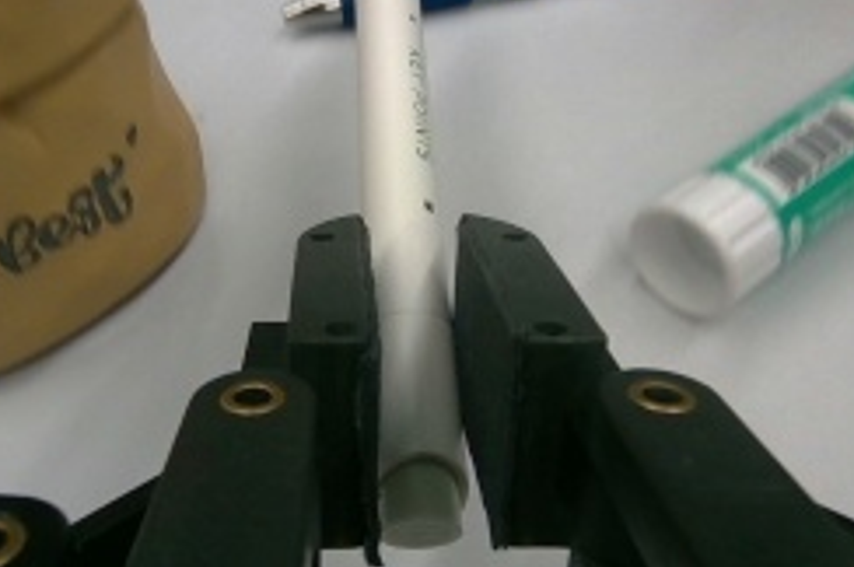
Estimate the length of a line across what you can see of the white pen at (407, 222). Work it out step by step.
True size ≈ 1.0 cm
Endpoints: (366, 225), (436, 221)
Size in the image = √((436 − 366)² + (225 − 221)²) = 70 px
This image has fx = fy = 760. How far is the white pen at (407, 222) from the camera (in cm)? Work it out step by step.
Distance = focal length × true size / size in the image = 760 × 1.0 / 70 = 10.9 cm
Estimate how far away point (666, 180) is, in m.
0.178
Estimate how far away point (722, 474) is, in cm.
6.4
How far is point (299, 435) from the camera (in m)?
0.070
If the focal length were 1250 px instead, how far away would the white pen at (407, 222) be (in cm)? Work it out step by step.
Distance = focal length × true size / size in the image = 1250 × 1.0 / 70 = 17.9 cm
